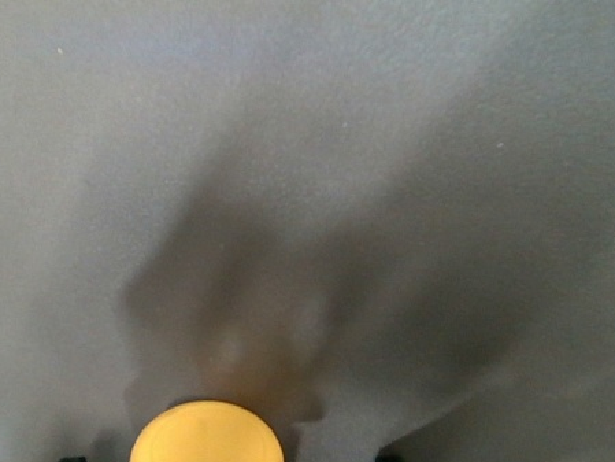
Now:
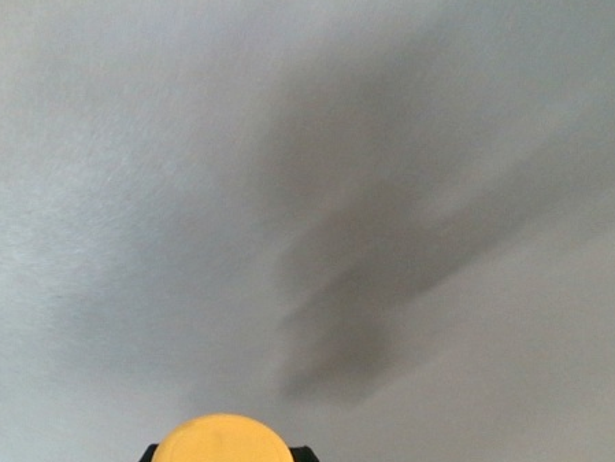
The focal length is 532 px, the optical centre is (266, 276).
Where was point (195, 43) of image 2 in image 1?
out of view
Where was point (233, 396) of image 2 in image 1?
[444, 147]
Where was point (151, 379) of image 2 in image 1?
[265, 141]
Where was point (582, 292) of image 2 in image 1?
out of view
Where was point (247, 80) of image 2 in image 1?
out of view
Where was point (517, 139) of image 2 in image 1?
out of view
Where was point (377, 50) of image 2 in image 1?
out of view
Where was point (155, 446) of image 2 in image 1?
on the gripper
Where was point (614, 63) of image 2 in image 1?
out of view
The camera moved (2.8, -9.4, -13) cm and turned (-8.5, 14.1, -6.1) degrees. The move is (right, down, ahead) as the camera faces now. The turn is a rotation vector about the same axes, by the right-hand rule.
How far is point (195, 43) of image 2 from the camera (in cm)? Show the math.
In image 1: out of view, so can't triangulate
Depth ≈ 16.6 cm
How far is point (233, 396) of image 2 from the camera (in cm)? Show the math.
In image 1: (444, 147)
Lens distortion: small
With the camera's turn undone = (444, 147) rotated by (8.5, -14.1, 6.1) degrees = (328, 82)
Shift in y = 82 - 396 = -314 px
Pixels from centre = 82 - 276 = -194 px
Depth = (focal length × move down - pixels from centre × move ahead) / shift = (532 × (-9.4) - (-194) × (-13)) / (-314) = (-5000.8 - 2522) / (-314) = -7522.8 / (-314) = 24.0 cm
